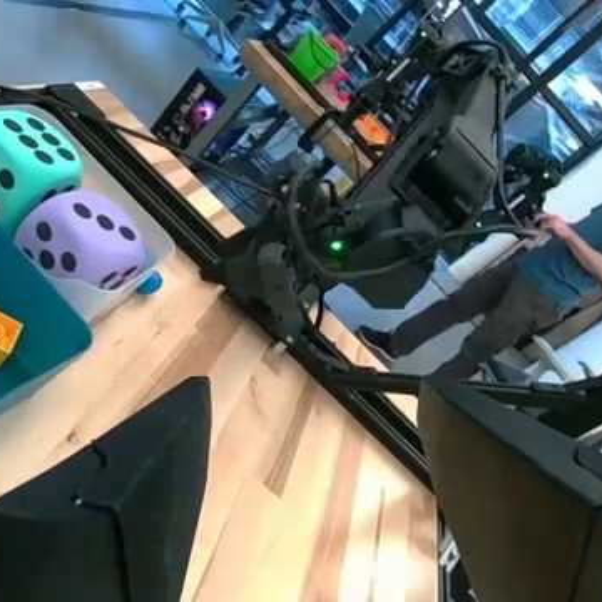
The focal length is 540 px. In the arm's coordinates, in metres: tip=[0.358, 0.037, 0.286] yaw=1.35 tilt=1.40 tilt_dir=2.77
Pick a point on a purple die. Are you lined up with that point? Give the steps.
Purple die: pixel (84, 238)
Where the gripper would land, going straight down: below the picture
Gap right in the picture ≈ -0.049 m
Gap up in the picture ≈ 0.316 m
Picture right, in the arm's axes = (cos(yaw), sin(yaw)) = (cos(1.35), sin(1.35)) = (0.219, 0.976)
Picture up, in the arm's axes = (-sin(yaw), cos(yaw)) = (-0.976, 0.219)
Move = gap right · picture right + gap up · picture up = -0.049 · (0.219, 0.976) + 0.316 · (-0.976, 0.219) = (-0.319, 0.021) m
Goal = tip + move = (0.358, 0.037) + (-0.319, 0.021) = (0.039, 0.058) m
Length of the move = √((-0.319)² + 0.021²) = 0.320 m
Lined up (within 0.02 m)? 0.320 ≥ 0.02, so no
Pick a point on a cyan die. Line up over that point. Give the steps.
Cyan die: pixel (12, 161)
Where the gripper would land, going straight down: below the picture
Gap right in the picture ≈ -0.129 m
Gap up in the picture ≈ 0.352 m
Picture right, in the arm's axes = (cos(yaw), sin(yaw)) = (cos(1.35), sin(1.35)) = (0.219, 0.976)
Picture up, in the arm's axes = (-sin(yaw), cos(yaw)) = (-0.976, 0.219)
Move = gap right · picture right + gap up · picture up = -0.129 · (0.219, 0.976) + 0.352 · (-0.976, 0.219) = (-0.372, -0.049) m
Goal = tip + move = (0.358, 0.037) + (-0.372, -0.049) = (-0.014, -0.012) m
Length of the move = √((-0.372)² + (-0.049)²) = 0.375 m
Lined up before moving (within 0.02 m)? 0.375 ≥ 0.02, so no
